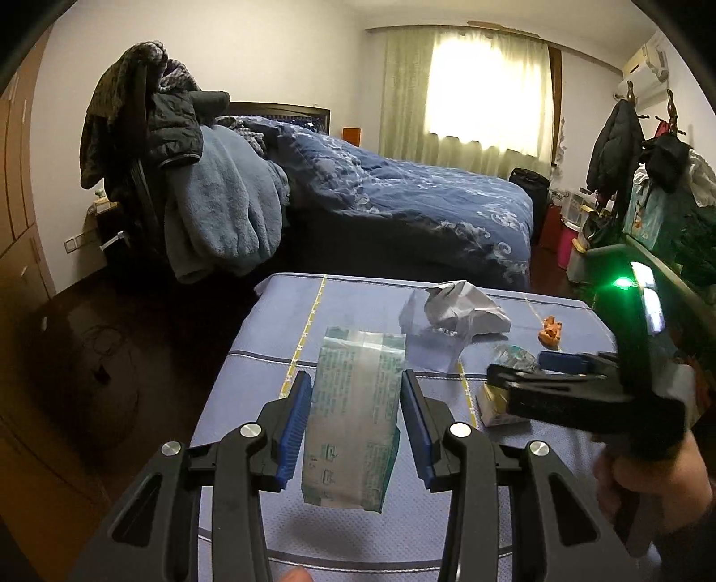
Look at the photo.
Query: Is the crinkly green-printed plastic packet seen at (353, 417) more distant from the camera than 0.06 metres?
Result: yes
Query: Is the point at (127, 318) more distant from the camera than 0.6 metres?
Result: yes
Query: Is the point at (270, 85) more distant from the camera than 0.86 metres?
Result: yes
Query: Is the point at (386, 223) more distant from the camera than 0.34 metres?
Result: yes
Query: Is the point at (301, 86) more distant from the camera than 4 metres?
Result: no
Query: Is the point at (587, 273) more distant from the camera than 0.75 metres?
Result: yes
